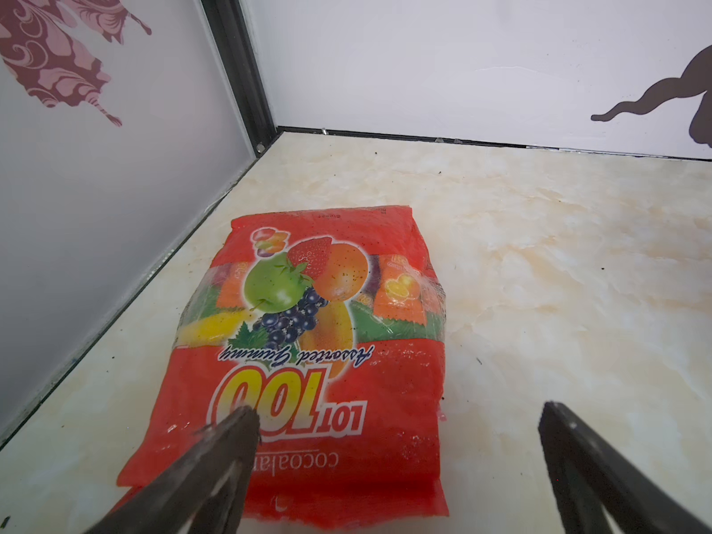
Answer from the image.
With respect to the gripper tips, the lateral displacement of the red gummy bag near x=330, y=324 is 3.4 cm to the left.
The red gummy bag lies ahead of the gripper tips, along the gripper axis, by 6.7 cm.
